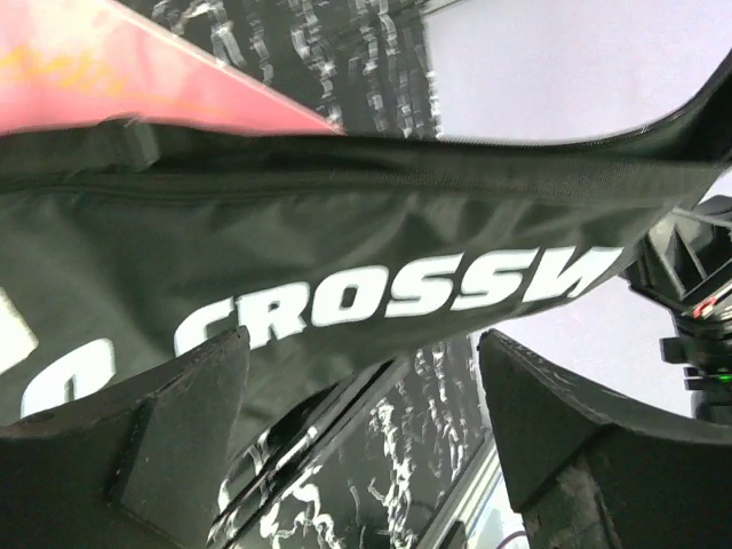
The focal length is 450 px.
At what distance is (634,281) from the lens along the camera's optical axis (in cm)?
35.0

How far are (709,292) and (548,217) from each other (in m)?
0.166

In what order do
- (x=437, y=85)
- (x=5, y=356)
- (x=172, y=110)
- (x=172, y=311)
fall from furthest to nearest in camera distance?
(x=437, y=85) → (x=172, y=110) → (x=172, y=311) → (x=5, y=356)

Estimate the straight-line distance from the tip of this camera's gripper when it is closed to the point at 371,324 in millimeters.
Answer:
135

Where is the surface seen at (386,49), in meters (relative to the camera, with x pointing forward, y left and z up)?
(0.531, -0.022, 0.275)

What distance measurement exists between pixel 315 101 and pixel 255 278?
0.809ft

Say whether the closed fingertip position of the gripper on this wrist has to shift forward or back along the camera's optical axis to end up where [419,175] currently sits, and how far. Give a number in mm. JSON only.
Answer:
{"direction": "forward", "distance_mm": 71}

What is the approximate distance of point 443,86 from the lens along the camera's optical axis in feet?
2.221

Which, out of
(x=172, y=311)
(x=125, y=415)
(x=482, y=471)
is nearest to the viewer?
(x=125, y=415)

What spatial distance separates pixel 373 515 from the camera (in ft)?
1.556

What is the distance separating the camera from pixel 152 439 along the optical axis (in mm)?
84

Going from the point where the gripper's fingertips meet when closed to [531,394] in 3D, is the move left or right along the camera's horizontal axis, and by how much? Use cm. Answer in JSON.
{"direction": "right", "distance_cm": 3.9}

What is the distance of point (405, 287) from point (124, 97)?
0.629 feet

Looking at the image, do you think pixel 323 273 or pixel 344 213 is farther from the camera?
pixel 323 273

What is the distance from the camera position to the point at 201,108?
285mm

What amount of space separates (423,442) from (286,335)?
362mm

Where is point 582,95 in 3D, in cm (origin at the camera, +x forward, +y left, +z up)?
(60.3, -29.4, 25.0)

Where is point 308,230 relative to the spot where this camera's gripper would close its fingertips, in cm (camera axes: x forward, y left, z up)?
(8.1, 2.9, 4.4)

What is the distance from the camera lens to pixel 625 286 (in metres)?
0.639

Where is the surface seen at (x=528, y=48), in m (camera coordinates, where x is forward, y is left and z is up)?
(0.622, -0.227, 0.324)

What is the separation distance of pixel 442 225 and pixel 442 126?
0.466 m

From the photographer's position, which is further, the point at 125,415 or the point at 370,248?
the point at 370,248

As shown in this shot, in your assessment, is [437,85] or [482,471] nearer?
[437,85]

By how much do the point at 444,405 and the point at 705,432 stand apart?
0.580m

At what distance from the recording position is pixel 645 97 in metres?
0.568

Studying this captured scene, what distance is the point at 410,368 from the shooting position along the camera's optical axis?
1.792 ft

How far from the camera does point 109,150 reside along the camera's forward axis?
20.7 cm
